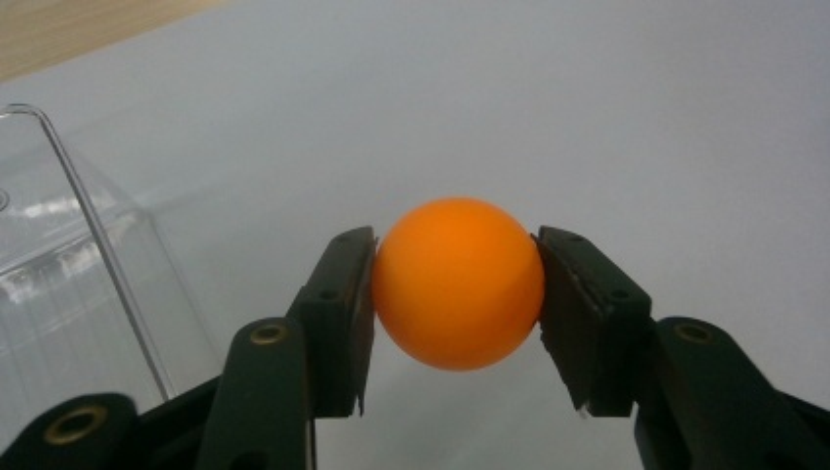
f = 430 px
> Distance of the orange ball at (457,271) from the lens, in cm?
8.3 cm
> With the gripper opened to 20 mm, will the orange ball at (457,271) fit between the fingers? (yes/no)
No
